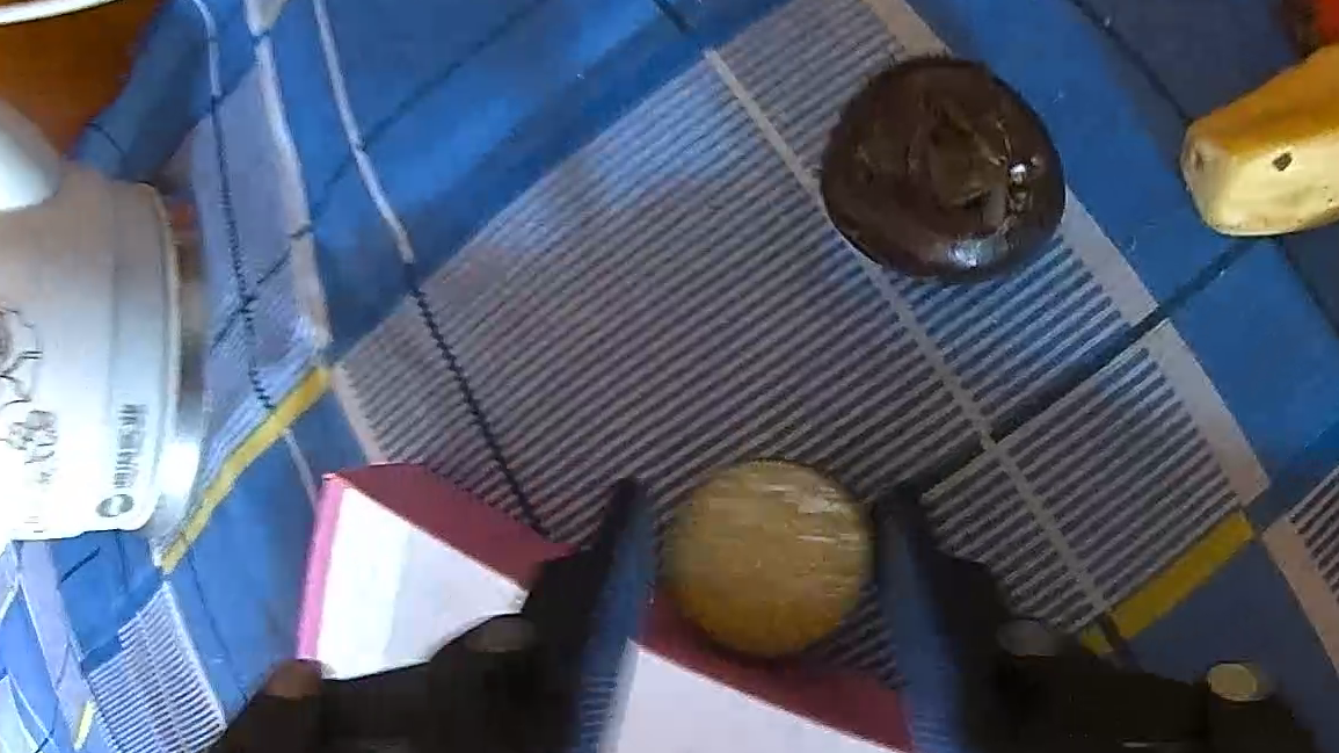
How wide must the gripper open to fit around the pale round fruit (mm)? A rough figure will do. Return JSON. Answer: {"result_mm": 36}
What's the range from the camera to the pale round fruit (mm)? A rough figure will do. Return JSON. Answer: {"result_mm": 118}
